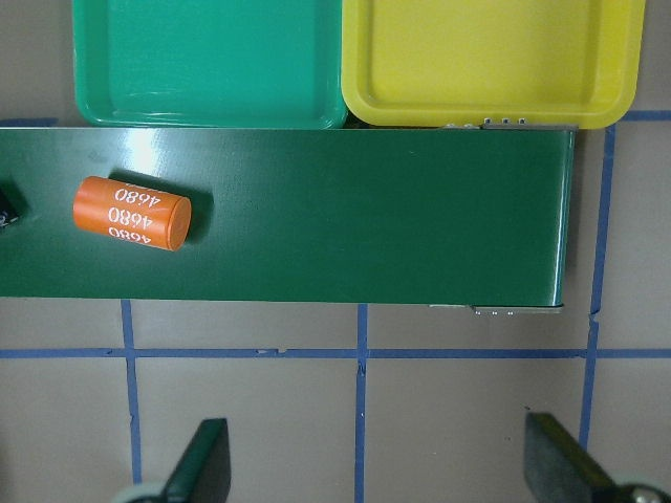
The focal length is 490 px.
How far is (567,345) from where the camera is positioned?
509 mm

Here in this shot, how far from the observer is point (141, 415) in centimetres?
53.1

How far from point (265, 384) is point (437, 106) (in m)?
0.333

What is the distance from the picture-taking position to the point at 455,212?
1.370 ft

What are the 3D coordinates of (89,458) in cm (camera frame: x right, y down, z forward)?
(-27.7, 23.1, 54.2)

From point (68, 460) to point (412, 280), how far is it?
43.8cm

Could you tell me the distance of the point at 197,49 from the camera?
46.4 cm

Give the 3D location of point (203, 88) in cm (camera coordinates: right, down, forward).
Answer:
(-12.9, -15.8, 47.0)

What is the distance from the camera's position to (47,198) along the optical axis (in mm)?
419

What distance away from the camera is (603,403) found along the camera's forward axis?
1.706ft

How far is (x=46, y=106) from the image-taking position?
0.477 meters

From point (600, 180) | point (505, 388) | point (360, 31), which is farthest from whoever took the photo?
point (505, 388)

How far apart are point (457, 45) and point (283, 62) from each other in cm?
16.5

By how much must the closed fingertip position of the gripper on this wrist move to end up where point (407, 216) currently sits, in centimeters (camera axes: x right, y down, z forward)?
(4.8, -8.8, 25.8)

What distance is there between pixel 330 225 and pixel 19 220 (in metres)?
0.270

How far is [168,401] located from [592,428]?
1.509 feet

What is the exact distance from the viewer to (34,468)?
546 millimetres

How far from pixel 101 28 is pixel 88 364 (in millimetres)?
340

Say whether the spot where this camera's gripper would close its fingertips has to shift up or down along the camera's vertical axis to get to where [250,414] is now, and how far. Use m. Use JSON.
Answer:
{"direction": "down", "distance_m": 0.119}

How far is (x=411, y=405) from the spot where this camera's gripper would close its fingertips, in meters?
0.384

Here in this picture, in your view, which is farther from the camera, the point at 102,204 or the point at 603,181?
the point at 603,181

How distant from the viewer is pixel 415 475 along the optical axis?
1.762 ft

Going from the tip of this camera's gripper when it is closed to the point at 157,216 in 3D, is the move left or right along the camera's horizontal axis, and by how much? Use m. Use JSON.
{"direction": "left", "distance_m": 0.157}

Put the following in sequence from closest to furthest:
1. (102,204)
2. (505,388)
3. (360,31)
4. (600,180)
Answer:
(102,204)
(360,31)
(600,180)
(505,388)

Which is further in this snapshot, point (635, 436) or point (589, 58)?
point (635, 436)

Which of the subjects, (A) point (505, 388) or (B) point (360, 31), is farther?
(A) point (505, 388)

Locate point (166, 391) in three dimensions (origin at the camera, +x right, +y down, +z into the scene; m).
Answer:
(-0.185, 0.151, 0.526)
